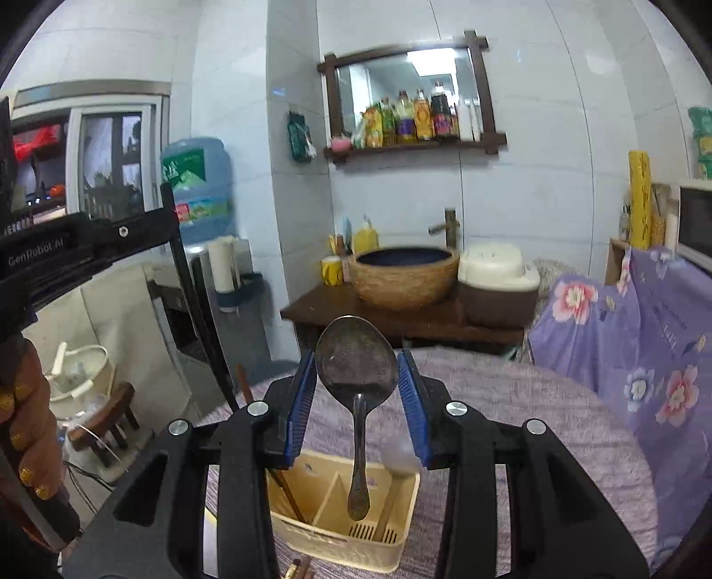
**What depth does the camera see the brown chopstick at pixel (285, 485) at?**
approx. 20.3 cm

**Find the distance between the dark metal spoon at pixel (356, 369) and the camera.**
approx. 12.4 cm

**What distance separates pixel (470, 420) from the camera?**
approx. 6.8 cm

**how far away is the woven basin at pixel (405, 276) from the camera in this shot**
approx. 76.6 cm

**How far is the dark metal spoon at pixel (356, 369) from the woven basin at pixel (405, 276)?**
approx. 65.9 cm

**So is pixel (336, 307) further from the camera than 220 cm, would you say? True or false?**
false

